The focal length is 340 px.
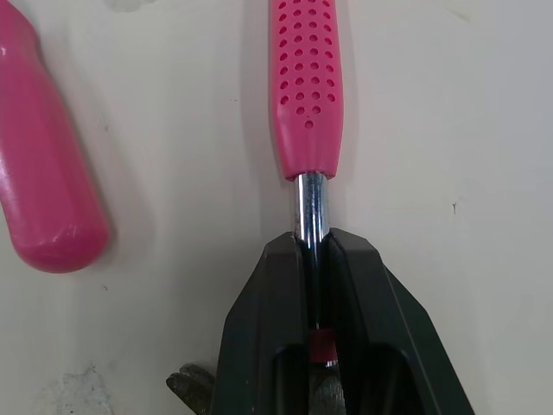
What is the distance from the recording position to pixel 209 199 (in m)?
0.105

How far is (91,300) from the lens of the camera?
0.327 feet

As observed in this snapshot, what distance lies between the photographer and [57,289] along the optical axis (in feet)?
0.328

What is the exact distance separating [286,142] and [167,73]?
0.171 ft

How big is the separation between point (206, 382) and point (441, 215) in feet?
0.284

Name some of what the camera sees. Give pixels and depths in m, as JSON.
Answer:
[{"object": "hammer", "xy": [309, 77], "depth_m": 0.096}, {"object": "screwdriver", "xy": [43, 174], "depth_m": 0.087}]

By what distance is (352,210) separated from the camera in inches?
4.20

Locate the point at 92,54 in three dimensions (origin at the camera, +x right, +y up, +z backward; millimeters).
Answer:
(-63, 54, -114)

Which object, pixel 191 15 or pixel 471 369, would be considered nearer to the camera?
pixel 471 369

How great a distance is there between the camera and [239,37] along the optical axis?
0.118 m

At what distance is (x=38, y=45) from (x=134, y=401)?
12.0cm

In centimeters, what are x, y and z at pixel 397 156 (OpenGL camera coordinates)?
(4.0, 1.8, -11.1)

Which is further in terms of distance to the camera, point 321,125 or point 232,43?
point 232,43

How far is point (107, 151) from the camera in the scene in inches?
4.18

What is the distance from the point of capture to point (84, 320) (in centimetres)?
9.9

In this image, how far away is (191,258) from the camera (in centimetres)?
10.2

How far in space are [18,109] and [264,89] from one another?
0.236ft
